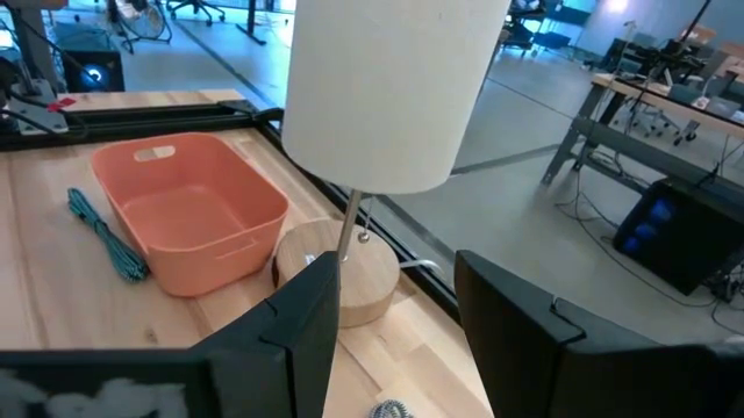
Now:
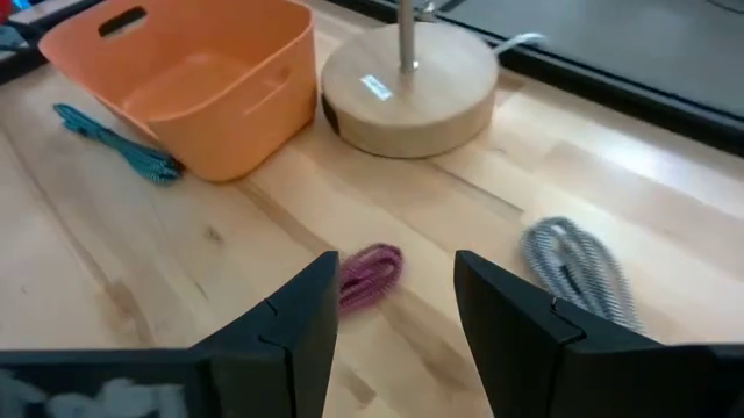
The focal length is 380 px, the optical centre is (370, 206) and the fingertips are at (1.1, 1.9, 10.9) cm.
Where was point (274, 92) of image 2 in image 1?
[244, 249]
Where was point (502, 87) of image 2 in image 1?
[401, 291]
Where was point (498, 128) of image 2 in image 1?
[387, 320]
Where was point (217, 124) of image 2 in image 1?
[196, 262]
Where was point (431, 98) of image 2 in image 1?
[346, 287]
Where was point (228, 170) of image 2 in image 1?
[185, 290]
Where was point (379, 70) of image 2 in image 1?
[320, 253]
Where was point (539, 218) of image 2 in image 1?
[389, 399]
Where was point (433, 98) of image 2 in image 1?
[347, 287]
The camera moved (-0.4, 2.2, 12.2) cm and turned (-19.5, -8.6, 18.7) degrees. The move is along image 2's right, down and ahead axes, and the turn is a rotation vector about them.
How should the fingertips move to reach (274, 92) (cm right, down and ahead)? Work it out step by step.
Match in image 1: (244, 249)
Lens distortion: small
Without the rotation = (244, 249) rotated by (19.5, 8.6, -18.7) degrees = (303, 149)
Disparity in y = 149 − 92 = 57 px
Pixels from centre = 149 − 206 = -57 px
Depth = (focal length × move down − pixels from centre × move ahead) ÷ disparity = (380 × 2.2 − (-57) × 12.2) ÷ 57 = (836 − (-695.4)) ÷ 57 = 1531.4 ÷ 57 = 26.9 cm
Right of the camera = (x − centre x) × depth ÷ focal length = (274 − 370) × 26.9 ÷ 380 = -6.8 cm
Down from the camera = (y − centre y) × depth ÷ focal length = (92 − 206) × 26.9 ÷ 380 = -8.1 cm
From the fingertips = (right, down, depth) − fingertips = (-6.8, -8.1, 26.9) − (1.1, 1.9, 10.9) = (-7.9, -10.0, 16.0) cm
Would closing now pinch that exact spot? no
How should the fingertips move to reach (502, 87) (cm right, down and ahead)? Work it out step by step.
Match in image 1: (401, 291)
Lens distortion: small
Without the rotation = (401, 291) rotated by (19.5, 8.6, -18.7) degrees = (463, 138)
Disparity in y = 138 − 87 = 51 px
Pixels from centre = 138 − 206 = -68 px
Depth = (focal length × move down − pixels from centre × move ahead) ÷ disparity = (380 × 2.2 − (-68) × 12.2) ÷ 51 = (836 − (-829.6)) ÷ 51 = 1665.6 ÷ 51 = 32.7 cm
Right of the camera ≈ 11.5 cm
Down from the camera ≈ -10.3 cm
From the fingertips = (right, down, depth) − fingertips = (11.5, -10.3, 32.7) − (1.1, 1.9, 10.9) = (10.4, -12.2, 21.8) cm
Would closing now pinch that exact spot? no
